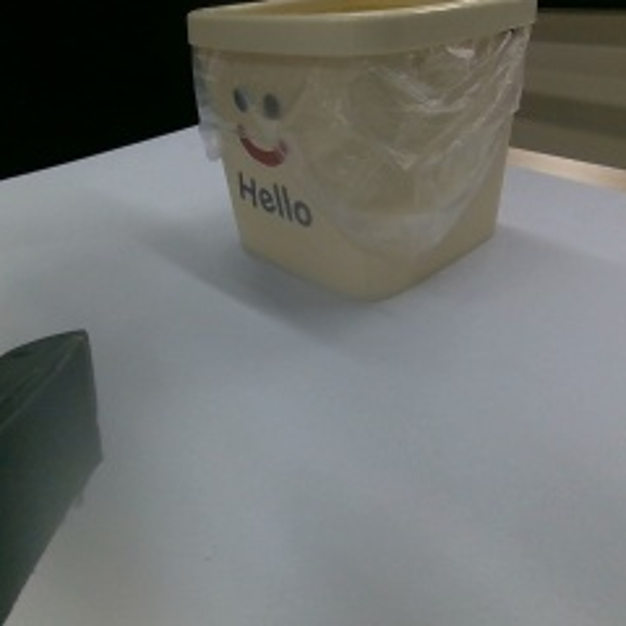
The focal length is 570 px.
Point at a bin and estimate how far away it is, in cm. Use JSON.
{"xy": [358, 92], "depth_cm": 25.9}
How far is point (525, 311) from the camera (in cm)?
30.6
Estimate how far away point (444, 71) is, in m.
0.275
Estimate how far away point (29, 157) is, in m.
0.827
